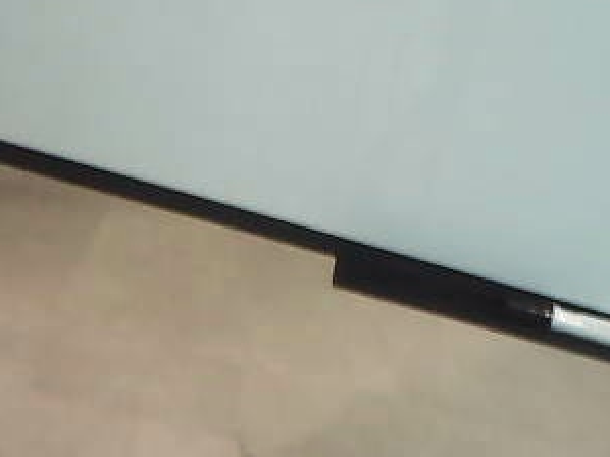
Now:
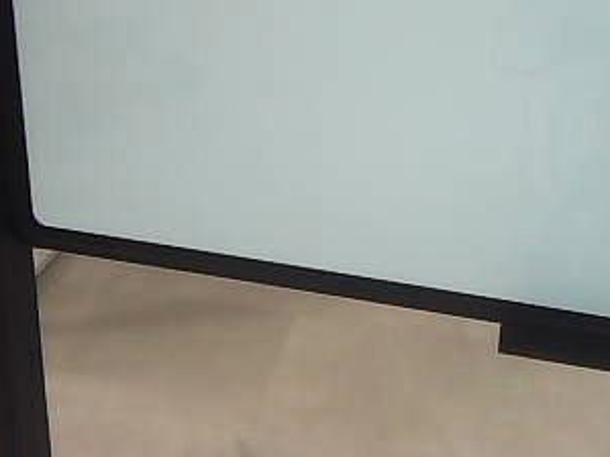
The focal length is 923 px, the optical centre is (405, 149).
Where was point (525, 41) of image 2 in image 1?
out of view
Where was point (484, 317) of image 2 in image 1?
[320, 250]
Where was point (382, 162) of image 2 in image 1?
[246, 90]
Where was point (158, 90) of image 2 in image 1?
out of view
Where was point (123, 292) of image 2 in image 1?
out of view
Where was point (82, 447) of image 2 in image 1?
out of view
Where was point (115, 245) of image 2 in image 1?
out of view
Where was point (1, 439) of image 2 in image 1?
out of view
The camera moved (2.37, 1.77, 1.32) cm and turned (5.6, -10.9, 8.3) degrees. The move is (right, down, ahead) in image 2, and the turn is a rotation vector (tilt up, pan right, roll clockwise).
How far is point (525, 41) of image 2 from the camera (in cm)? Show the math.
Same point in image 1: out of view, so can't triangulate
Depth ≈ 48.3 cm
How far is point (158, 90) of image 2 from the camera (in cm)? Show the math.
Same point in image 1: out of view, so can't triangulate
Depth ≈ 52.9 cm
